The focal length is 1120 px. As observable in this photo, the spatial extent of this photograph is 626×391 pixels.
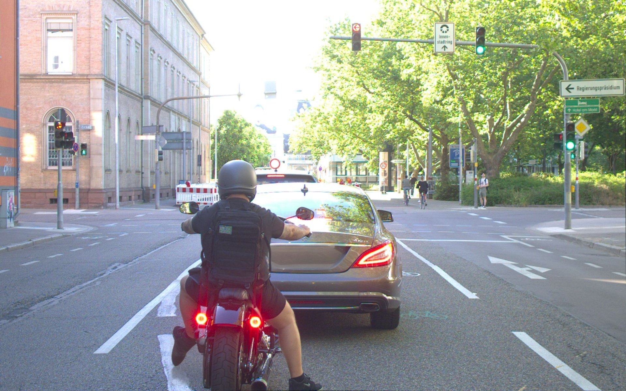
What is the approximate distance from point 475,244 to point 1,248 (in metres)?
10.5

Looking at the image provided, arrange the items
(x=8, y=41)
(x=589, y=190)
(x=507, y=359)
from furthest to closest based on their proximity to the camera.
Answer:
(x=589, y=190) > (x=8, y=41) > (x=507, y=359)

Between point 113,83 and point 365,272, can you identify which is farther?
point 113,83

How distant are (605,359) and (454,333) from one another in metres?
1.77

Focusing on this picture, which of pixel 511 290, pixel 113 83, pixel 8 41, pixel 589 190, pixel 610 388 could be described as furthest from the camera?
pixel 589 190

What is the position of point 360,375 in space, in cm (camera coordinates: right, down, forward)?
(38, 140, 854)

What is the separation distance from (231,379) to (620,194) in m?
49.8

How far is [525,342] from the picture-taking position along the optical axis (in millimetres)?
10429

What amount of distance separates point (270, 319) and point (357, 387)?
1.19 meters

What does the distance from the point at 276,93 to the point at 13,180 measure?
23.5 meters

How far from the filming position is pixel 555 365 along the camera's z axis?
359 inches

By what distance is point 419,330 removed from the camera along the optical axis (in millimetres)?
11175

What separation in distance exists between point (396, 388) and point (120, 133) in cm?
4621

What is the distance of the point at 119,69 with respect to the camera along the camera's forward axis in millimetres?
53047

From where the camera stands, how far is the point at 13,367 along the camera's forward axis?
914 centimetres

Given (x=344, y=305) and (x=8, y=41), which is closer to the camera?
(x=344, y=305)

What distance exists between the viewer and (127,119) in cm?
5088

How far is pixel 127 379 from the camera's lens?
8.50 m

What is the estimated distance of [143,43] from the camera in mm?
59686

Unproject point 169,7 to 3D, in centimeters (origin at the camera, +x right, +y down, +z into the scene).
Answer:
(-872, -1124, 6873)

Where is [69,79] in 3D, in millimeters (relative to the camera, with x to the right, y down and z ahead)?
(-10914, -5056, 50503)

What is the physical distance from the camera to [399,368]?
899 cm

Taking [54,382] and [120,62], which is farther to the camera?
[120,62]
